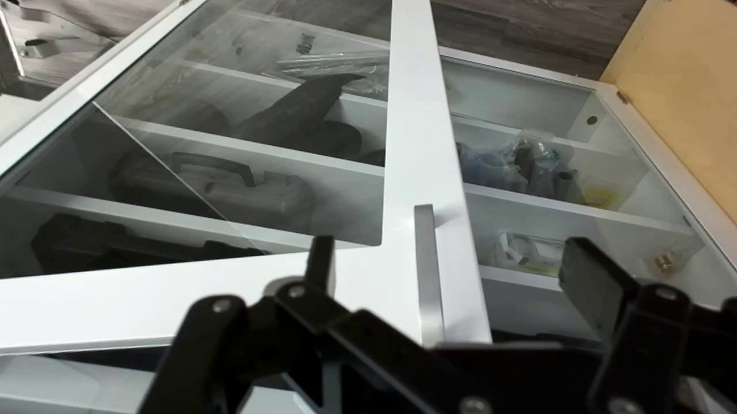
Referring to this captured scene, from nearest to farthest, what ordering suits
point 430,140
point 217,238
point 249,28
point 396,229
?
point 396,229
point 430,140
point 217,238
point 249,28

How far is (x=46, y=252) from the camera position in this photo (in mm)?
538

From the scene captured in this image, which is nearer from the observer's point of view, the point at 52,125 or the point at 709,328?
the point at 709,328

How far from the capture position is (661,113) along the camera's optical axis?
1.034 m

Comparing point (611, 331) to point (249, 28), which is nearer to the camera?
point (611, 331)

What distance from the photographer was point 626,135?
1.035 m

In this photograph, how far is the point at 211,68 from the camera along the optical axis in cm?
92.9

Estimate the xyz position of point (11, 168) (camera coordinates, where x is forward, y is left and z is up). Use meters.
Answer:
(0.538, 0.458, 0.051)

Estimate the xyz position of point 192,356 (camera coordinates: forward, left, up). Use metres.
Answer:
(0.089, 0.038, -0.031)

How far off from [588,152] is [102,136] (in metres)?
1.011

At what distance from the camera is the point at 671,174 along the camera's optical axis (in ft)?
2.976

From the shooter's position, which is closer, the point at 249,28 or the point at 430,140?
the point at 430,140

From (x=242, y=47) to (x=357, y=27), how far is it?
12.74 inches

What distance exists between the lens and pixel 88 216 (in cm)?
58.0

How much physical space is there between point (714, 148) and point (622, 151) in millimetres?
179

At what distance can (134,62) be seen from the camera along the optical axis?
2.634 ft

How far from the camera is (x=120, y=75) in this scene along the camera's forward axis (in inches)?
30.09

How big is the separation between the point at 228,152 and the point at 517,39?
0.952 m

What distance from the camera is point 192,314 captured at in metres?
0.103

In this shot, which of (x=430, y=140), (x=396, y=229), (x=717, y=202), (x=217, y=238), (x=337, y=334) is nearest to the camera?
(x=337, y=334)

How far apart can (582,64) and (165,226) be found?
1.258 metres

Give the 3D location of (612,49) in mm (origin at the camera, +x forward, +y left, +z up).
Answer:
(1260, -717, 474)

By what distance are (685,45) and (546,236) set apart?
61.1 centimetres
